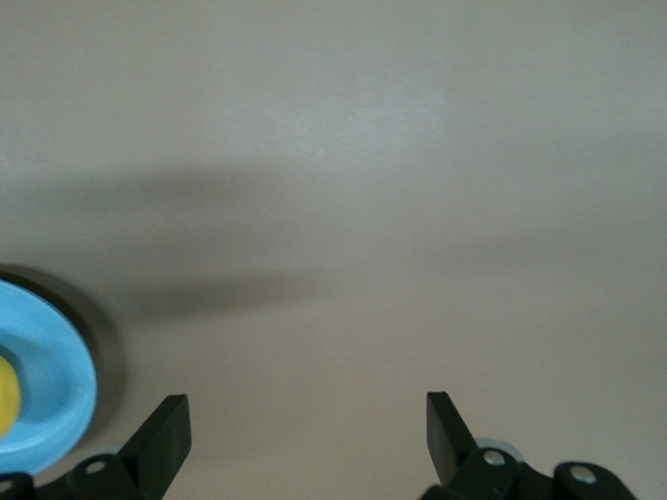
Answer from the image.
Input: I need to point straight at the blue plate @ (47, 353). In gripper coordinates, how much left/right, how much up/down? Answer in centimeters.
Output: left 24.7 centimeters, down 5.5 centimeters
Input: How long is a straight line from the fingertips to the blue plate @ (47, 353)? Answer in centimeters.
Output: 31.8 centimeters
